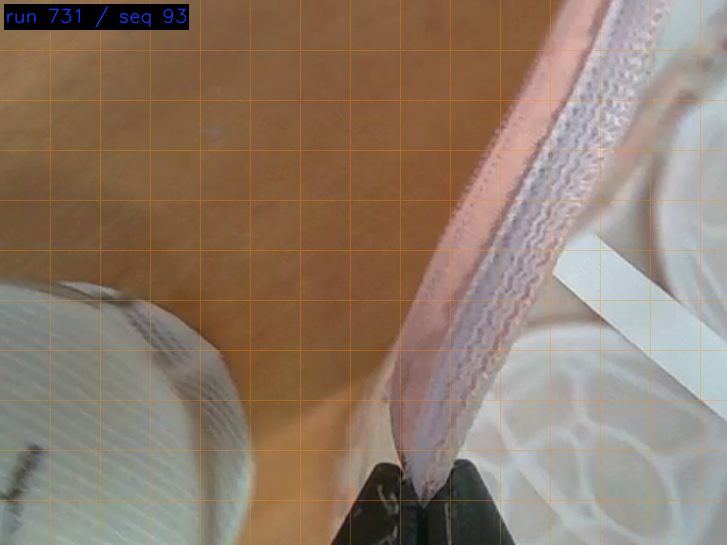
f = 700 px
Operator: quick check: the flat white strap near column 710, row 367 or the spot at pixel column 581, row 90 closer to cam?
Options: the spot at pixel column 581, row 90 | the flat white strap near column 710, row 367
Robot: the spot at pixel column 581, row 90
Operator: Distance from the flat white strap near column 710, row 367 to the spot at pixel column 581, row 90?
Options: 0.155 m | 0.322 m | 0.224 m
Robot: 0.224 m
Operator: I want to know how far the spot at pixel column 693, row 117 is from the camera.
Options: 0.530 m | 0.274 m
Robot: 0.274 m
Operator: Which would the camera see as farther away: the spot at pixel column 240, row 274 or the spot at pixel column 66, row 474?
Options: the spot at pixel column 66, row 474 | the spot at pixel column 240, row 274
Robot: the spot at pixel column 240, row 274
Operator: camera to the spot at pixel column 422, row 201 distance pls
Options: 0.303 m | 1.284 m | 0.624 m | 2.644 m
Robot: 0.303 m
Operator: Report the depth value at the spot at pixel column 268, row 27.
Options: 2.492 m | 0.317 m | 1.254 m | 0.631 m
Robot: 0.317 m
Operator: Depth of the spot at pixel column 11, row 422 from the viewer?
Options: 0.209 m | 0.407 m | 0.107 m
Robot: 0.209 m
